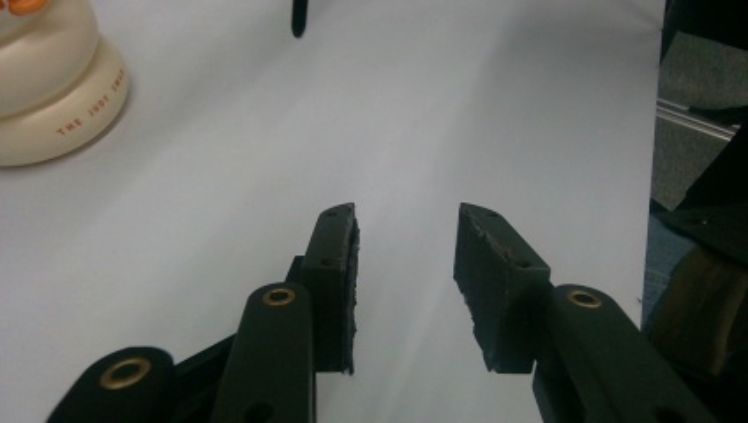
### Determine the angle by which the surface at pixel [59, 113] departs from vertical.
26°.

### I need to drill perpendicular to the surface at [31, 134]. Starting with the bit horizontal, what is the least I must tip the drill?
15°.

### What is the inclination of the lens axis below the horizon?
60°.

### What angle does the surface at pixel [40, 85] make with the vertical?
6°.

